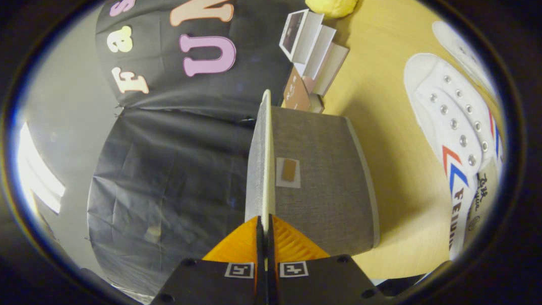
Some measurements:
Question: what depth is the spot at (182, 203) at
Answer: 31.0 in

Question: distance camera the wooden tabletop seen at (383, 96)
Answer: 8.0 in

Question: Distance to the spot at (217, 188) exceeds distance to the spot at (348, 112) by how much?
Answer: 22.3 in

